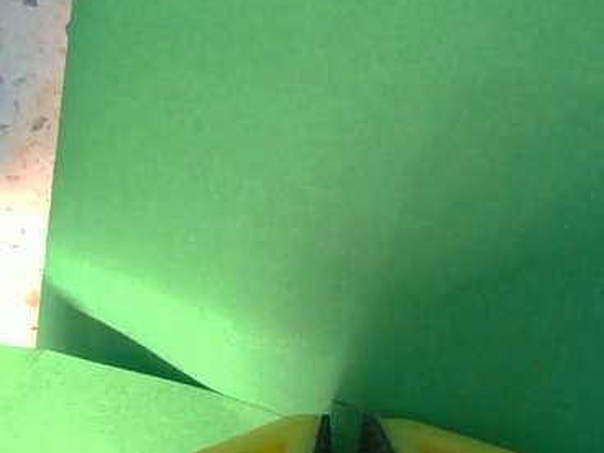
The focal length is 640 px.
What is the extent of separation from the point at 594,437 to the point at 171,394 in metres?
0.064

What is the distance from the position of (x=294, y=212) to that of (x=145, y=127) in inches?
1.13

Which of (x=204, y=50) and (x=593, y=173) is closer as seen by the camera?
(x=593, y=173)

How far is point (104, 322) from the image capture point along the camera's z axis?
11.2 cm

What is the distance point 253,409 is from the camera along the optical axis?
10.1 cm

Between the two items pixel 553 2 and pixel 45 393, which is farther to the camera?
pixel 45 393

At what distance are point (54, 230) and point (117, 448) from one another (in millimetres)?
38

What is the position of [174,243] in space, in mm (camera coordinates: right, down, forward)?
(-20, 3, 103)

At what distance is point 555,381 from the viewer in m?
0.080

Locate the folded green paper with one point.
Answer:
(440, 104)

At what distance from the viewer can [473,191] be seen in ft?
0.264

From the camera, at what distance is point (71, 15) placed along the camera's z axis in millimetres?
105

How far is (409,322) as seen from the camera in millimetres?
87

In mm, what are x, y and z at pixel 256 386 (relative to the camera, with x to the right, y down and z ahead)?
(-7, 25, 100)

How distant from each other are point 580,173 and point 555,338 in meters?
0.021

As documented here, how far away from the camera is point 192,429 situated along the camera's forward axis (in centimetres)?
10.5

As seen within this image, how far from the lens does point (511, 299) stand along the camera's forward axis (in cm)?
8.0
